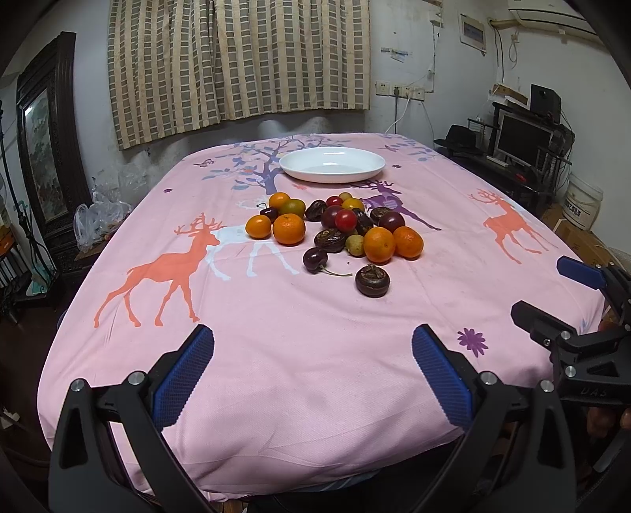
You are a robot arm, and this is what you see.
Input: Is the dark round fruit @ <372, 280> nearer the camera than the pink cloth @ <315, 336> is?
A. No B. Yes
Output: A
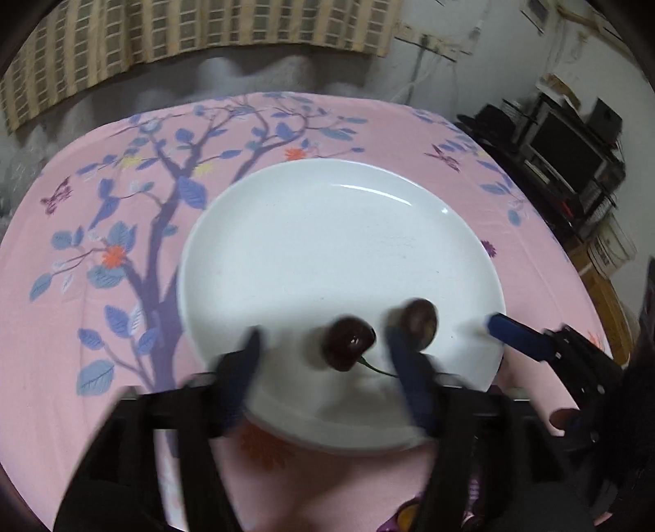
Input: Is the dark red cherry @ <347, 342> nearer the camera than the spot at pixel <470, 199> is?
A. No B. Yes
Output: B
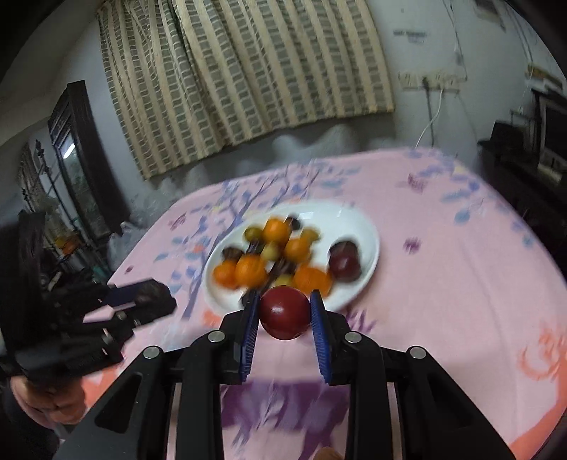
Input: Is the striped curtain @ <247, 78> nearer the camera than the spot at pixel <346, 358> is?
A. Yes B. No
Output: B
